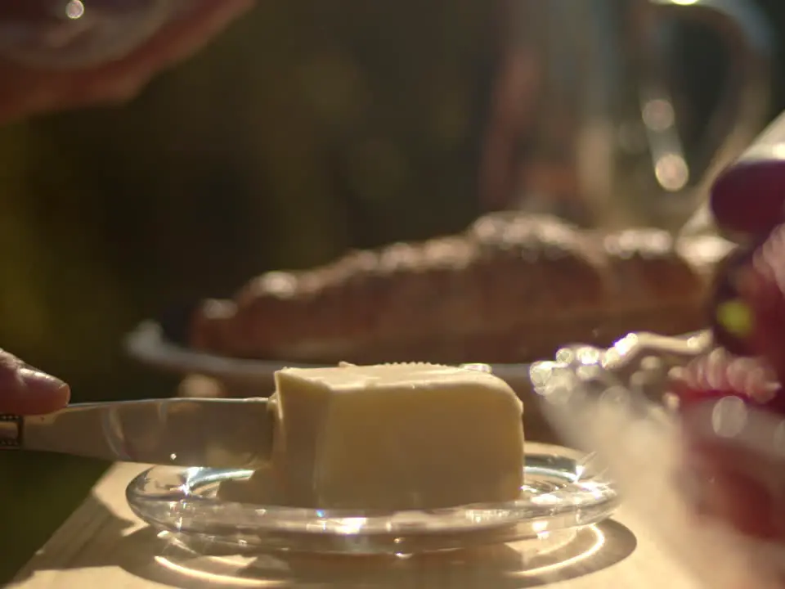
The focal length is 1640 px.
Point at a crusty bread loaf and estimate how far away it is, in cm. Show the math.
Location: (463, 297)
Edge pixels: (190, 330), (706, 272)
Apparent size = √((706 - 190)² + (330 - 272)²) = 519 px
True size ≈ 26.2 cm
Depth = focal length × true size / apparent size = 1640 × 26.2 / 519 = 82.8 cm
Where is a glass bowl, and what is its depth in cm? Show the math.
Location: (348, 530)
Edge pixels: (135, 514), (616, 505)
Apparent size = √((616 - 135)² + (514 - 505)²) = 481 px
True size ≈ 14.3 cm
Depth = focal length × true size / apparent size = 1640 × 14.3 / 481 = 48.8 cm
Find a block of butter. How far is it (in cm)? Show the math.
Location: (396, 437)
Edge pixels: (276, 435), (522, 439)
Apparent size = √((522 - 276)² + (439 - 435)²) = 246 px
True size ≈ 7.7 cm
Depth = focal length × true size / apparent size = 1640 × 7.7 / 246 = 51.3 cm
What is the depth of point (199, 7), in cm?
87.0
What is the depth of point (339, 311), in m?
0.825
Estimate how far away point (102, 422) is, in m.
0.533
